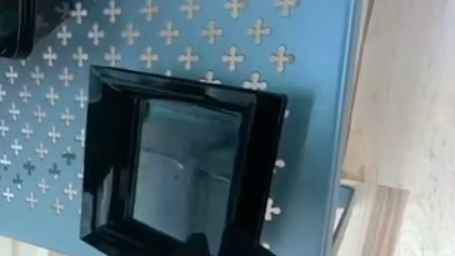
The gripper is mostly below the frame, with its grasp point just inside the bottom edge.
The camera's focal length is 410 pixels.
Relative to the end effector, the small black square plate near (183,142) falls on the left.
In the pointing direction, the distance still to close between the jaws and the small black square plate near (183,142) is 0.042 m.
